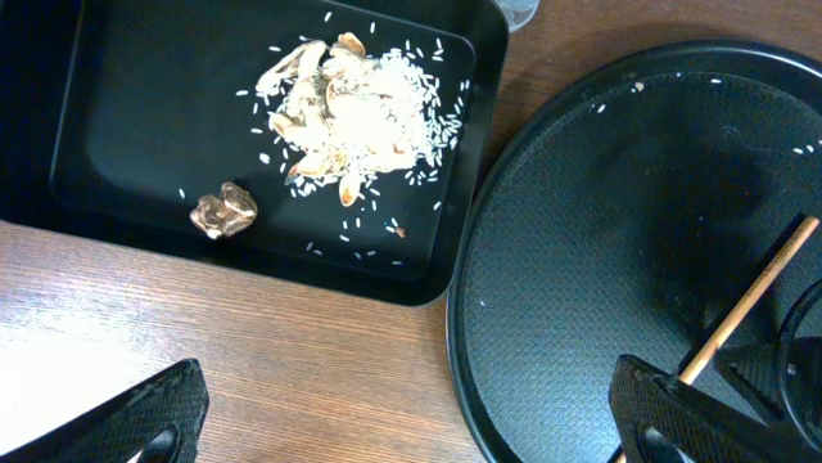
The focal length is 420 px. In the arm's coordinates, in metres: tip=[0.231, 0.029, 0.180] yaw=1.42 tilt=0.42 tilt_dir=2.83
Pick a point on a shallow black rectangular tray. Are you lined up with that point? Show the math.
Shallow black rectangular tray: at (129, 115)
Where the gripper would land: (390, 270)
Error right in the picture ≈ -0.167 m
Error up in the picture ≈ 0.098 m
Picture right, in the arm's axes = (cos(yaw), sin(yaw)) = (cos(1.42), sin(1.42)) = (0.150, 0.989)
Picture up, in the arm's axes = (-sin(yaw), cos(yaw)) = (-0.989, 0.150)
Move = error right × picture right + error up × picture up = -0.167 × (0.150, 0.989) + 0.098 × (-0.989, 0.150) = (-0.122, -0.150) m
Goal = tip + move = (0.231, 0.029) + (-0.122, -0.150) = (0.109, -0.121) m
Length of the move = √((-0.122)² + (-0.150)²) = 0.193 m
Lined up (within 0.02 m)? 0.193 ≥ 0.02, so no
